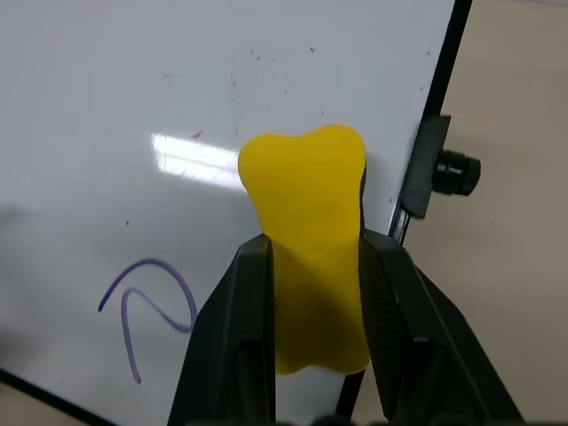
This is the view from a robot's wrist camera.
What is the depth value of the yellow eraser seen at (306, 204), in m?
roughly 0.096 metres

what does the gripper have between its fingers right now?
it's holding a yellow, bone-shaped piece that looks like a sponge or eraser.

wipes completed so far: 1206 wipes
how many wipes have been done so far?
1206 wipes

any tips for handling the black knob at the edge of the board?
grip it lightly and turn it slowly so the board doesn't shift.

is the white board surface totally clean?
no, there's a purple squiggle on it

